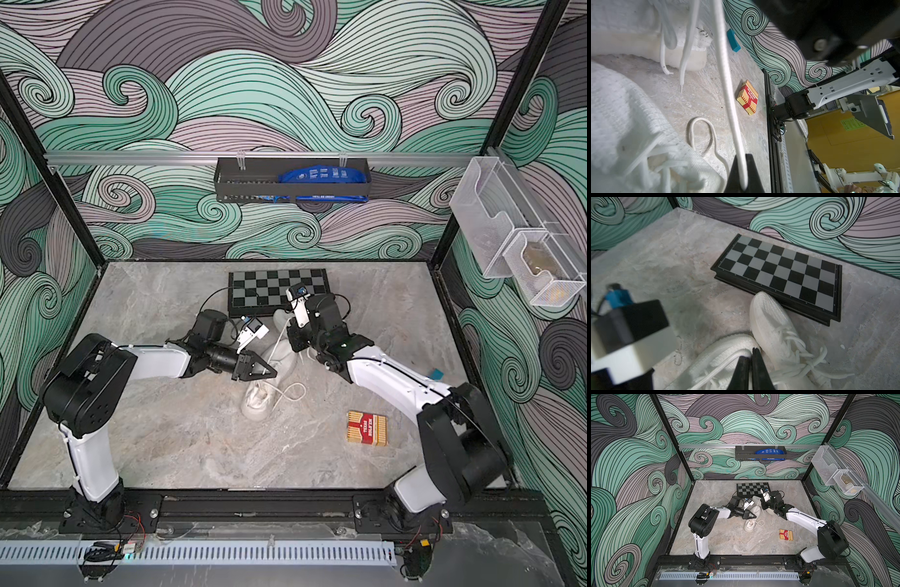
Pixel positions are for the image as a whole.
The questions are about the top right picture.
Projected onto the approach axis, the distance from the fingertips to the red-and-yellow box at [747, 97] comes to 22 cm.
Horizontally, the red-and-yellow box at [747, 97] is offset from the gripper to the right.
